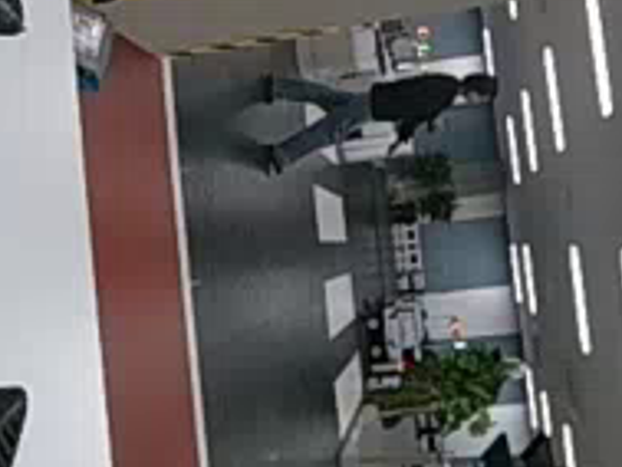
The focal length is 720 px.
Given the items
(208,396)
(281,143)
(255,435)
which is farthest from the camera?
(281,143)

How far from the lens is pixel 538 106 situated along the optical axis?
316.62 inches

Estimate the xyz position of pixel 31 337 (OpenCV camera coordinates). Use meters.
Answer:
(-0.206, 0.076, 0.527)

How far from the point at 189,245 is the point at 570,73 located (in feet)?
18.064

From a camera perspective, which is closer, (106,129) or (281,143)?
(106,129)

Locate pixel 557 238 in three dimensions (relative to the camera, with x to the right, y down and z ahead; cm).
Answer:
(290.9, 5.2, 844.2)

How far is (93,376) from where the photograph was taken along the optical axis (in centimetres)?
60.4

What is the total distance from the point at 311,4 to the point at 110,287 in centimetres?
124.9

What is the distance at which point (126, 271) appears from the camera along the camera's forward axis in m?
2.666

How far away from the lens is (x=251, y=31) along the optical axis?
2.805 m

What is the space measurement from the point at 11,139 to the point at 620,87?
5991 mm

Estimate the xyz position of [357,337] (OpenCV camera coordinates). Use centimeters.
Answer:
(52.5, 117.8, 822.8)

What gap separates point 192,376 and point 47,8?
108.25 inches

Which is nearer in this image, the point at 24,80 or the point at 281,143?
the point at 24,80

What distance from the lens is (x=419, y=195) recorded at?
9041mm

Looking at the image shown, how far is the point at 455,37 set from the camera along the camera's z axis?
330.05 inches

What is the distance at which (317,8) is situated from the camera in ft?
8.612

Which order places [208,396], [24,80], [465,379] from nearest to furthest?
[24,80]
[208,396]
[465,379]

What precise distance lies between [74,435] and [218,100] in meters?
3.647

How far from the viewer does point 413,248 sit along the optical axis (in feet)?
29.805

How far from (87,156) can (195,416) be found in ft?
4.418

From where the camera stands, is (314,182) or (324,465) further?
(314,182)

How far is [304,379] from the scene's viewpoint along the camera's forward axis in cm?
546.5
